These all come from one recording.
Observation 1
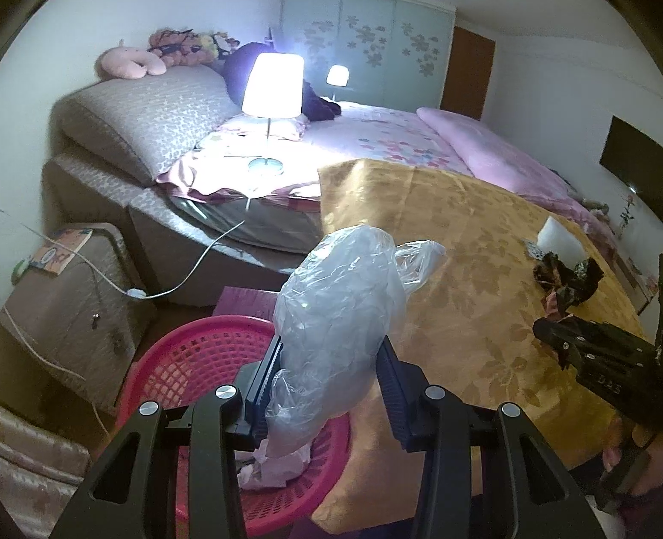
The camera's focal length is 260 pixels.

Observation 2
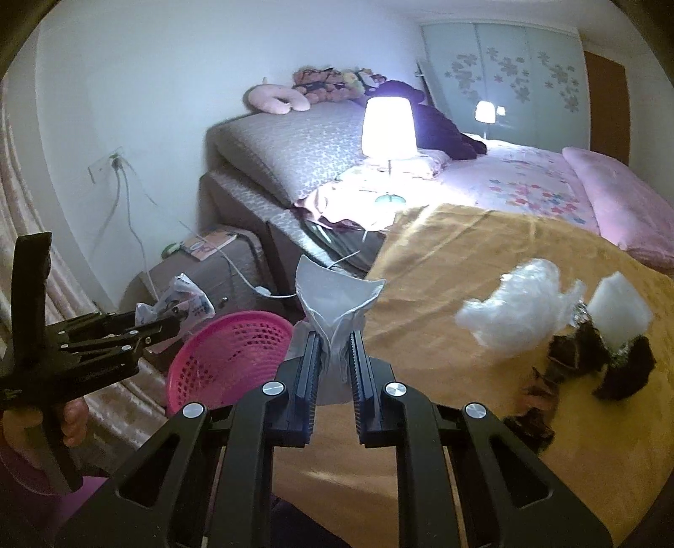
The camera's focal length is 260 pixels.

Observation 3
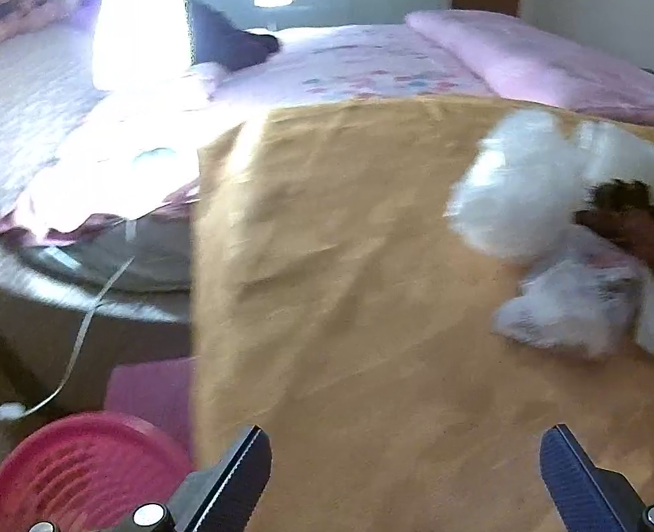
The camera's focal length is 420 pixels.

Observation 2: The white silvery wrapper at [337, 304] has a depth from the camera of 5.4 inches.
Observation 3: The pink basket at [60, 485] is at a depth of 8.8 inches.
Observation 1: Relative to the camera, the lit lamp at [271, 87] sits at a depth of 21.8 inches.
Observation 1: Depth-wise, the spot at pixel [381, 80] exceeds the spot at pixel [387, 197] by 95.3 inches.
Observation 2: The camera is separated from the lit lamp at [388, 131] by 25.8 inches.
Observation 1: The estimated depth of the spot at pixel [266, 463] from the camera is 10.0 inches.
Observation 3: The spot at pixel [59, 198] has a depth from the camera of 27.2 inches.
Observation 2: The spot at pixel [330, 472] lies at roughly 5.6 inches from the camera.
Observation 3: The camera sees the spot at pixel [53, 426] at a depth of 8.7 inches.
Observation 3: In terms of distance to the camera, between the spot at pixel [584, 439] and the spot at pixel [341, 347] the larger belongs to the spot at pixel [341, 347].
